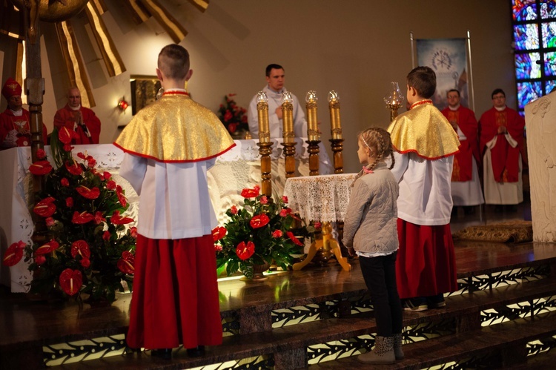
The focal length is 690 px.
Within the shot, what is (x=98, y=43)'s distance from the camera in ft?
28.0

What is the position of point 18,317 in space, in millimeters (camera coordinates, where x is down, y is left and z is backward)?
(803, 1569, -4195)

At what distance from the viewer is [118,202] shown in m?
4.98

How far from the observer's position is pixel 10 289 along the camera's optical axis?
526cm

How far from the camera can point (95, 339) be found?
3.78 metres

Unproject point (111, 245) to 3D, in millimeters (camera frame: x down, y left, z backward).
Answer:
(415, 1151, -4793)

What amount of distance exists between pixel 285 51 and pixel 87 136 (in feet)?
14.6

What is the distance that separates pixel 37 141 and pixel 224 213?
160 centimetres

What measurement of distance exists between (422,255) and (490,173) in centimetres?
686

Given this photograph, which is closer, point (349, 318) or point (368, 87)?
point (349, 318)

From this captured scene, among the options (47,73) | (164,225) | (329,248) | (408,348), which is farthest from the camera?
(47,73)

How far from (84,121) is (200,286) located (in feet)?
14.0

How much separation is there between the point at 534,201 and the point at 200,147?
171 inches

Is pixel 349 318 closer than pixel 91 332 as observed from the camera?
No

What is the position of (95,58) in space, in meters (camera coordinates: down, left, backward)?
(-1.58, 2.27, -8.62)

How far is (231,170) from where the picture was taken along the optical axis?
581 centimetres

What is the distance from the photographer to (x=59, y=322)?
398 cm

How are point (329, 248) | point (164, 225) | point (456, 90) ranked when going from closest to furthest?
point (164, 225) → point (329, 248) → point (456, 90)

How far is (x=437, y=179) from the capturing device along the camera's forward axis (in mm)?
4605

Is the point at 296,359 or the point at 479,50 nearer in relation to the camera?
the point at 296,359

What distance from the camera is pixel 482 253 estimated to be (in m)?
6.18

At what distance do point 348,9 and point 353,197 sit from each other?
25.5ft

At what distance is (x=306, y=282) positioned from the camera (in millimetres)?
5023
